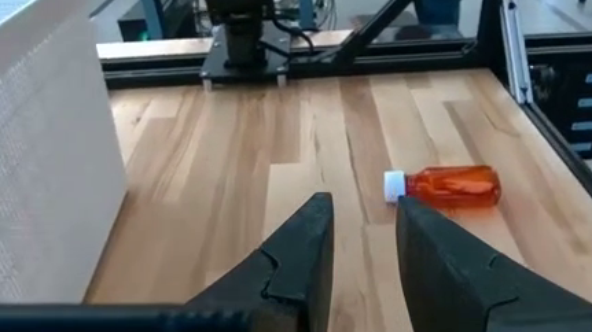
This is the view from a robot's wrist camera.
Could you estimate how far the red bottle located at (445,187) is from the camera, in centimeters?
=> about 42 centimeters
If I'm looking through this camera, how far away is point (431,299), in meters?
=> about 0.08 meters
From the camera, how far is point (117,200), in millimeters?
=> about 458 millimeters
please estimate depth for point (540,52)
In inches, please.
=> about 25 inches
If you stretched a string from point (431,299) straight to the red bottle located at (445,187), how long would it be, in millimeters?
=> about 356 millimeters
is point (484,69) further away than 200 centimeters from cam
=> no
